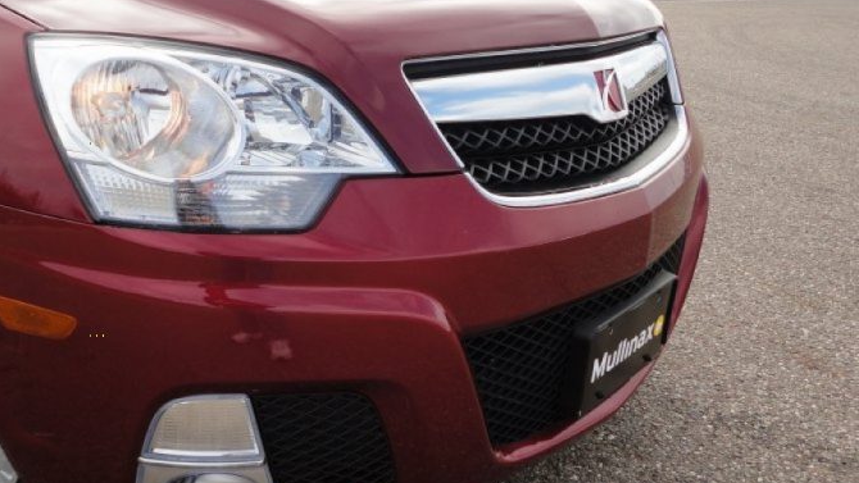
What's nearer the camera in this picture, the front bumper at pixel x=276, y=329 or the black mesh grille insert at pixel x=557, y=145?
front bumper

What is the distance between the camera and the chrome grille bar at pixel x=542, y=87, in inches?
83.9

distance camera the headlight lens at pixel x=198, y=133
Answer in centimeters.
191.4

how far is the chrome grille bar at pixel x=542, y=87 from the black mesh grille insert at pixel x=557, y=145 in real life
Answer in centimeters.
10.6

